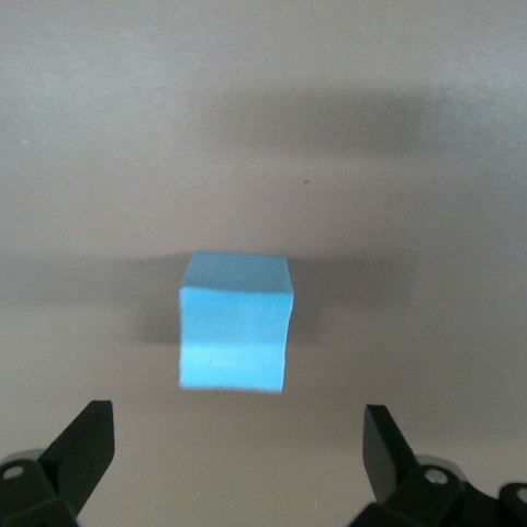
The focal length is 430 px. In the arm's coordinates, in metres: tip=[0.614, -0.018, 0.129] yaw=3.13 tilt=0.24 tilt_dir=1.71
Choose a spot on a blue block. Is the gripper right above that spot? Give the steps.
Blue block: pixel (236, 324)
Where the gripper would land: (241, 343)
Gap right in the picture ≈ -0.002 m
Gap up in the picture ≈ 0.011 m
Picture right, in the arm's axes = (cos(yaw), sin(yaw)) = (cos(3.13), sin(3.13)) = (-1.000, 0.012)
Picture up, in the arm's axes = (-sin(yaw), cos(yaw)) = (-0.012, -1.000)
Move = gap right × picture right + gap up × picture up = -0.002 × (-1.000, 0.012) + 0.011 × (-0.012, -1.000) = (0.002, -0.011) m
Target = tip + move = (0.614, -0.018) + (0.002, -0.011) = (0.616, -0.029) m
Length of the move = √(0.002² + (-0.011)²) = 0.011 m
Lined up (within 0.02 m)? 0.011 < 0.02, so yes
